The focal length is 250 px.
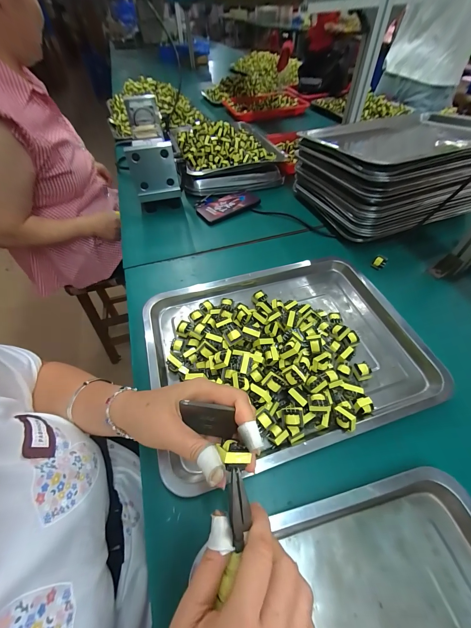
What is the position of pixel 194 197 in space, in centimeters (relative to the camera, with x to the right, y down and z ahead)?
(-10.9, -31.3, 66.8)

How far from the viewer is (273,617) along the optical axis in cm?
15.0

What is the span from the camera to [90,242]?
75.5cm

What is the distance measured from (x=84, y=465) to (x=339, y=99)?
154.2cm

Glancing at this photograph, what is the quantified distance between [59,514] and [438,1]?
64.63 inches

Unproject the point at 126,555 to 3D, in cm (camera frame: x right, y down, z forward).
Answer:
(-12.6, 27.7, 28.6)

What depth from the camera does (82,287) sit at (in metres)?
0.840

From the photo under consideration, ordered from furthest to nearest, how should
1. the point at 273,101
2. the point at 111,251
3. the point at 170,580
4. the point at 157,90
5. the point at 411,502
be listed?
the point at 157,90 > the point at 273,101 > the point at 111,251 > the point at 411,502 > the point at 170,580

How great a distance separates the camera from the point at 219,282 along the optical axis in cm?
44.1

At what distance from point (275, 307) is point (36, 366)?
0.345 meters

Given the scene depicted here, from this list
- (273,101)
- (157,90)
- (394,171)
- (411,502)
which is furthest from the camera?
(157,90)

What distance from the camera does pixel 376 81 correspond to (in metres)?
1.140

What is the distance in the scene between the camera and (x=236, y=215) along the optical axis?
0.620 metres

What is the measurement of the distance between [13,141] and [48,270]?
38.0 cm

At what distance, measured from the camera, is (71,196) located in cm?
68.9

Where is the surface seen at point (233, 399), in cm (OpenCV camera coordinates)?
(-0.2, 7.2, 20.8)

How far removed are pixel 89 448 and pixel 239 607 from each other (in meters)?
0.198

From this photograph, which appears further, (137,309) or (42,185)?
(42,185)

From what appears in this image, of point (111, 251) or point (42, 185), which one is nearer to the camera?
point (42, 185)

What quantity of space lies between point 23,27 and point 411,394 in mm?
982

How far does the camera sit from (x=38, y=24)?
20.85 inches

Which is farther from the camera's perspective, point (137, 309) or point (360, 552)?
point (137, 309)

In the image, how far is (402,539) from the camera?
25.1cm
